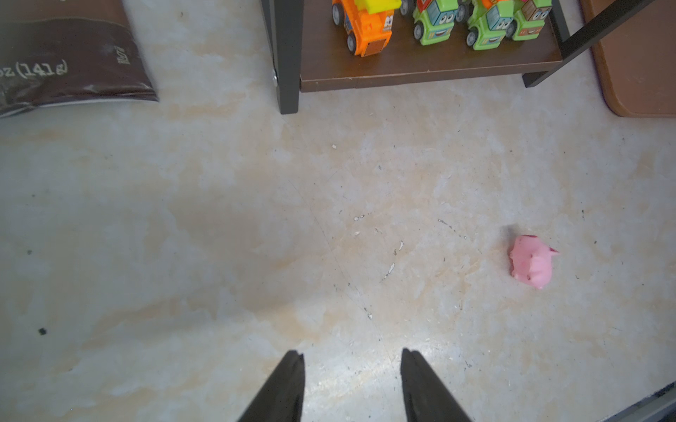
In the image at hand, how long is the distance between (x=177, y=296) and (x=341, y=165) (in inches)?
6.14

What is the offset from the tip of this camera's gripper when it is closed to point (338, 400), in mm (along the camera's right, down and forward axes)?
(-4, 80, 87)

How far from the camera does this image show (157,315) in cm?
16.2

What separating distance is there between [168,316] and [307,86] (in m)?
0.179

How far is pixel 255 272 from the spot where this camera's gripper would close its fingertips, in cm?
11.0

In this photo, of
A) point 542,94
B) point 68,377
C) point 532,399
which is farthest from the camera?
point 542,94

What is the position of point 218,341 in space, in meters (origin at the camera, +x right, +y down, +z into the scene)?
(-0.089, 0.081, 0.168)

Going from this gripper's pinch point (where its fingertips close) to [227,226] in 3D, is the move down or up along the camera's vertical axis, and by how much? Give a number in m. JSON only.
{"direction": "up", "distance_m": 0.046}

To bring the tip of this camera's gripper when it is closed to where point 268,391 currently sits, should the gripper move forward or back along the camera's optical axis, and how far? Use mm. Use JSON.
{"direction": "back", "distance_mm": 27}

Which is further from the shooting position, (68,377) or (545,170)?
(545,170)

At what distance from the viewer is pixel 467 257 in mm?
228

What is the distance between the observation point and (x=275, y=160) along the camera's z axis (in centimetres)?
19.6

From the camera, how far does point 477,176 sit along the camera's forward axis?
0.244 metres

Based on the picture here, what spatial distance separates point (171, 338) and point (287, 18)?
19.8cm

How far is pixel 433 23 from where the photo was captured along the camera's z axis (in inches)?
6.93

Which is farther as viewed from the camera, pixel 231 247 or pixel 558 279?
pixel 558 279

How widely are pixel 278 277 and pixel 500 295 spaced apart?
0.693 feet

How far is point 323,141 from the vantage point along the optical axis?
208 millimetres

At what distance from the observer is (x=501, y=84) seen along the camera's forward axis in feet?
0.886

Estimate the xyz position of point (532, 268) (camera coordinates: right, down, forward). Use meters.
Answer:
(0.171, 0.040, 0.215)

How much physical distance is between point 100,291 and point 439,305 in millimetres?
256

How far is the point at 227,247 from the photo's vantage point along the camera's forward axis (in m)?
0.178

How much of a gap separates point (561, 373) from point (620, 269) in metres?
0.144

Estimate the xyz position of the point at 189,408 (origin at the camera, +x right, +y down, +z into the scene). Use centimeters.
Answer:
(-10.5, 11.8, 15.9)

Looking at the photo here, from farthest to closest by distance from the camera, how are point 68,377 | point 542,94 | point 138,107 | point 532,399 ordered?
point 542,94 > point 532,399 > point 138,107 > point 68,377

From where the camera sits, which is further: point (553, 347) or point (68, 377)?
point (553, 347)

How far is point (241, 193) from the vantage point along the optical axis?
186mm
